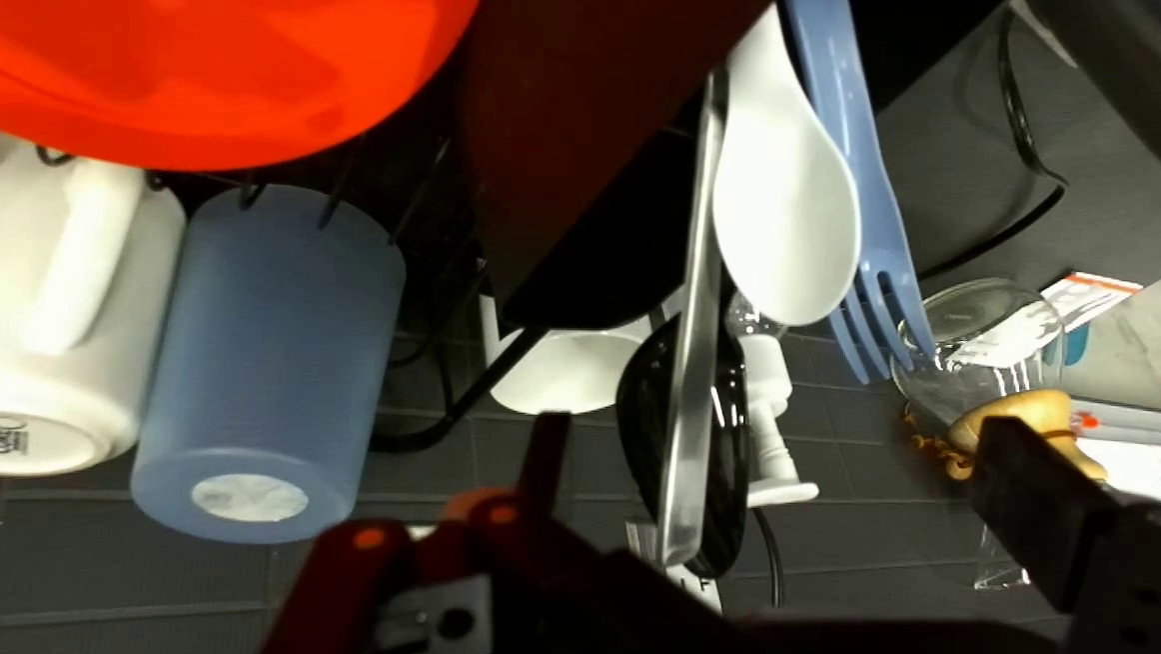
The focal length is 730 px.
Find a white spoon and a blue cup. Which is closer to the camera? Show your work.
White spoon: at (787, 218), depth ~ 15.7 cm
Blue cup: at (286, 286), depth ~ 26.8 cm
Depths: 15.7 < 26.8
Closer to the camera: white spoon
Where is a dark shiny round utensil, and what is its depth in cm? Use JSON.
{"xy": [645, 378], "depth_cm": 19.7}
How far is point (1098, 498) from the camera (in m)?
0.125
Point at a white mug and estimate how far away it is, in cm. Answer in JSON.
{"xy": [91, 228], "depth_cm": 22.5}
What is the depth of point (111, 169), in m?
0.228
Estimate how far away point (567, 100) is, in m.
0.183
